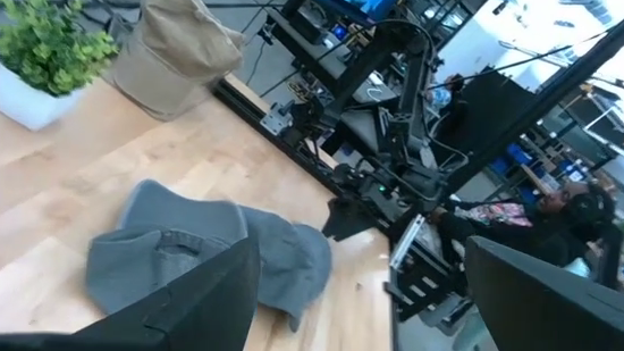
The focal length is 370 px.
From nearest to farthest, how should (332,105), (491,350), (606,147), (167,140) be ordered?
(167,140)
(332,105)
(491,350)
(606,147)

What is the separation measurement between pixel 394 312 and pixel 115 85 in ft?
2.21

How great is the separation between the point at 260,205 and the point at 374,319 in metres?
0.30

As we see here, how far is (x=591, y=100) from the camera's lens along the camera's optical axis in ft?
14.62

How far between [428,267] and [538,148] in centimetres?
476.0

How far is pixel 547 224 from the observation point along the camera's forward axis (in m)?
1.46

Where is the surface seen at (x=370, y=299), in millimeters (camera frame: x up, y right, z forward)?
(-242, 115, 710)

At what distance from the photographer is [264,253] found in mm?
565

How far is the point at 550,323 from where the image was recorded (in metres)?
0.07

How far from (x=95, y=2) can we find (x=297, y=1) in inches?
83.17

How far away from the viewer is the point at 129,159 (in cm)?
55.4

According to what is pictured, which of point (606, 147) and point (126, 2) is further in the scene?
point (606, 147)

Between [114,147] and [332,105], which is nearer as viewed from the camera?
[114,147]

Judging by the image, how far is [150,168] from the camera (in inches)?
22.41

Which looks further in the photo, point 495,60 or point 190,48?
point 495,60

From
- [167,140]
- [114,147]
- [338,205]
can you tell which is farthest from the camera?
[338,205]

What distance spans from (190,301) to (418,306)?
1.07m

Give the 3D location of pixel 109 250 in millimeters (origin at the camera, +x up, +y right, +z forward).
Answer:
(-79, -213, 390)

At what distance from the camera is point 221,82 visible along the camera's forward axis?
91.2 centimetres

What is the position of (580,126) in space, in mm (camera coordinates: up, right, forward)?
(625, 3430, 4556)

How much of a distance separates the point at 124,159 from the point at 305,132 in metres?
0.45

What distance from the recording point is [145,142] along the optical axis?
1.985 feet

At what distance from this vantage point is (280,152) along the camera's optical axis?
0.89m
